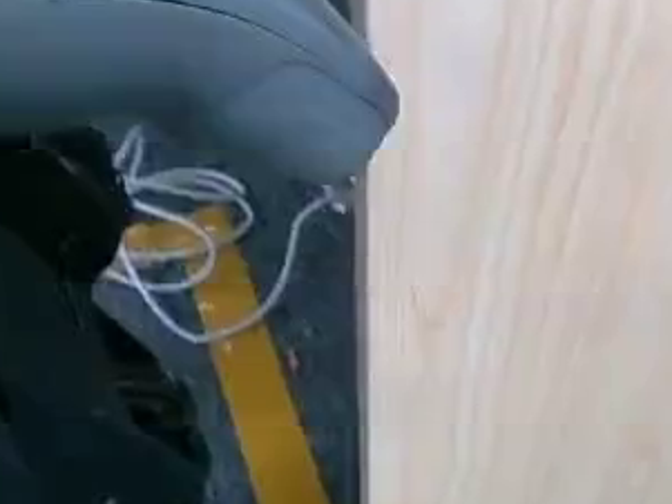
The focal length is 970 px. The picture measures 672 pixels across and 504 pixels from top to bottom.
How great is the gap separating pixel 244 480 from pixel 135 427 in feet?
1.772

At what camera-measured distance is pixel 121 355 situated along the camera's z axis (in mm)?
425

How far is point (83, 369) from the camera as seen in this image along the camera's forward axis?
0.371 metres

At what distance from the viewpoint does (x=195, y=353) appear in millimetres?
1002

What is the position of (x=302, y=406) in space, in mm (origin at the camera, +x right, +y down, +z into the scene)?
(-33, 157, 966)

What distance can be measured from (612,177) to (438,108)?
3.65 inches

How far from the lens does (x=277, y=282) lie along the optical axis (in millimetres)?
1058

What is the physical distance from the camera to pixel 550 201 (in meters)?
0.378

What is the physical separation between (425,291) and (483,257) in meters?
0.027

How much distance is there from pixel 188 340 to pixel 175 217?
0.157 meters

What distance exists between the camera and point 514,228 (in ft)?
1.259

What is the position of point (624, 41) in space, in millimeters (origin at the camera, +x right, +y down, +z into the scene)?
(97, -70, 329)

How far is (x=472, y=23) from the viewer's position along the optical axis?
0.306m

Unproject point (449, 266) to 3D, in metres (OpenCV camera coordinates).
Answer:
(0.046, 0.006, 0.388)

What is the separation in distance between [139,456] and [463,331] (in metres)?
0.148

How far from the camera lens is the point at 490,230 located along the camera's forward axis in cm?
38.1

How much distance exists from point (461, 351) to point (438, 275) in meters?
0.059

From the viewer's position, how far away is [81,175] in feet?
1.677
